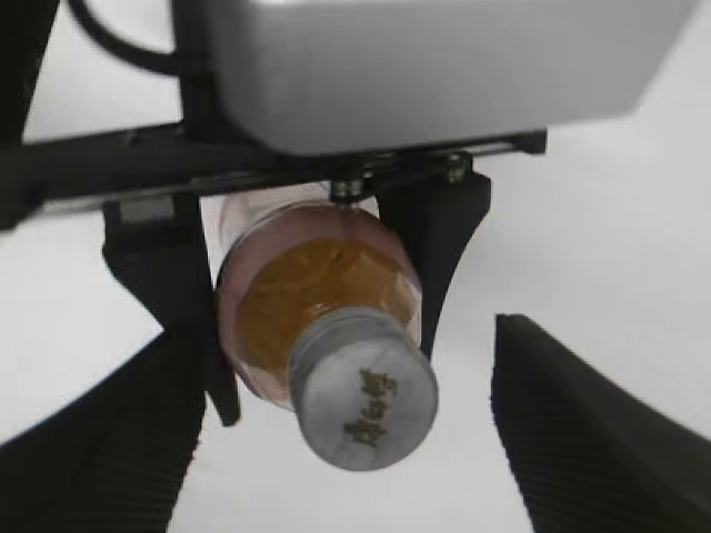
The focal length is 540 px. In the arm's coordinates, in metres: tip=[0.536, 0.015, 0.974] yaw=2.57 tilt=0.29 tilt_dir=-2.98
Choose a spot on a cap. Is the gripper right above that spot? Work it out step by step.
Cap: pixel (363, 388)
Where the gripper would land: (353, 359)
Error right in the picture: about -0.002 m
Error up in the picture: about 0.002 m
Picture right, in the arm's axes = (cos(yaw), sin(yaw)) = (cos(2.57), sin(2.57)) = (-0.841, 0.541)
Picture up, in the arm's axes = (-sin(yaw), cos(yaw)) = (-0.541, -0.841)
Move = error right * picture right + error up * picture up = -0.002 * (-0.841, 0.541) + 0.002 * (-0.541, -0.841) = (0.001, -0.003) m
Target = tip + move = (0.536, 0.015) + (0.001, -0.003) = (0.537, 0.012) m
Length of the move = sqrt(0.001^2 + (-0.003)^2) = 0.003 m
Lined up (within 0.02 m)? 0.003 < 0.02, so yes
